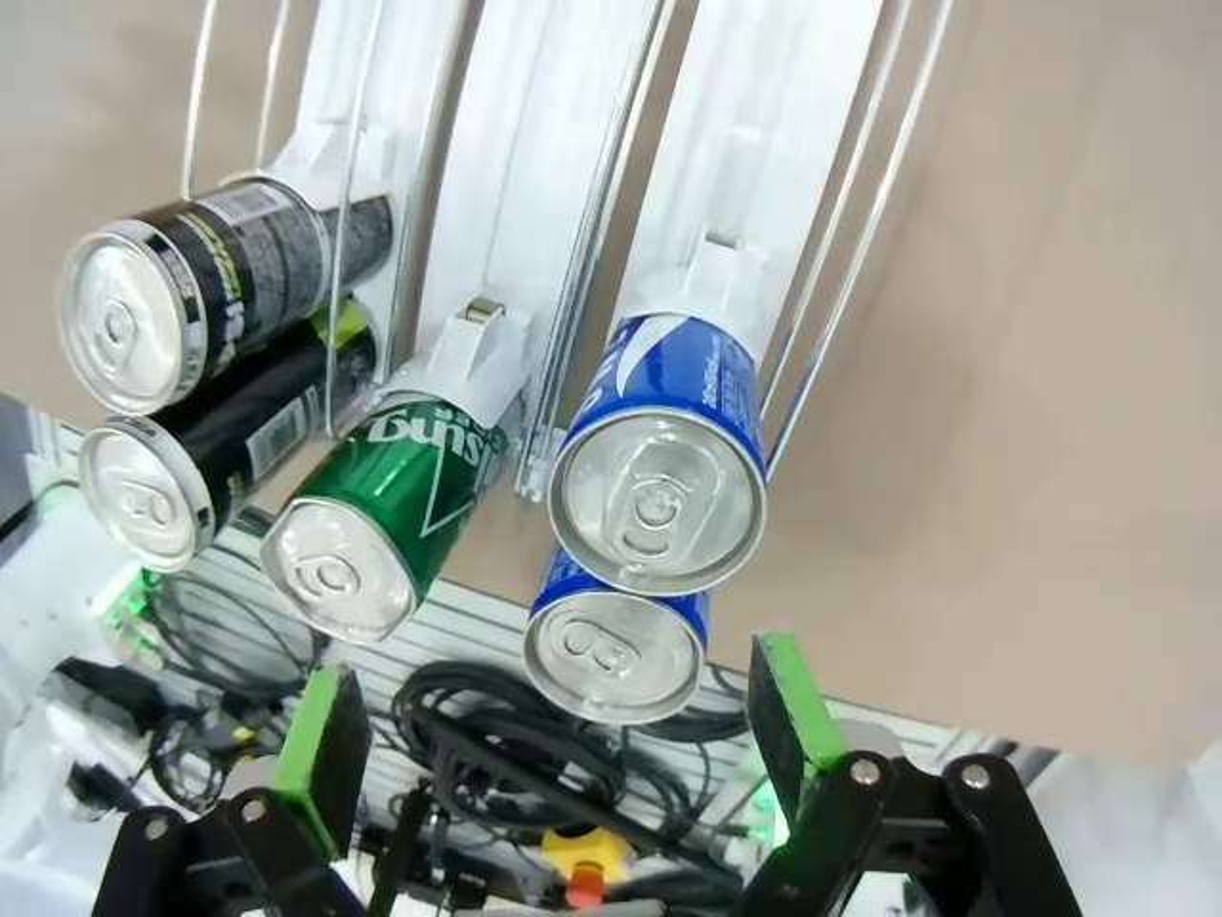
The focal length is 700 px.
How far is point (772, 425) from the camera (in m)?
0.298
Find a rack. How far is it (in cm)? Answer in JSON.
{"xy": [482, 113], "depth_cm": 24.2}
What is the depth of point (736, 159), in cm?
23.9
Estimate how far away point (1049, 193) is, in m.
0.227
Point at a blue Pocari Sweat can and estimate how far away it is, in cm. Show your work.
Location: (613, 658)
Opposite edges: (532, 621), (700, 672)
Size in the image = sqrt((700 - 532)**2 + (672 - 621)**2) = 176 px
Physical size ~ 4.9 cm
Distance from the camera = focal length * physical size / size in the image = 700 * 4.9 / 176 = 19.5 cm
